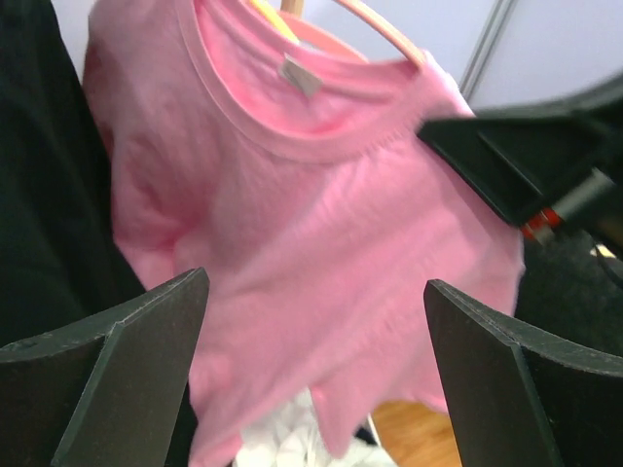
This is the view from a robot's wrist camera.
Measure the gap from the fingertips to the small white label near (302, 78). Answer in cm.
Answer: 16.8 centimeters, roughly.
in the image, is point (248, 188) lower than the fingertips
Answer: No.
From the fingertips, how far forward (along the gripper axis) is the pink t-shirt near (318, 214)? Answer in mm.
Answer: Still 106 millimeters.
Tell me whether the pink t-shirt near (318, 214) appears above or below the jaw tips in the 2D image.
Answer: The pink t-shirt near (318, 214) appears above the jaw tips in the 2D image.
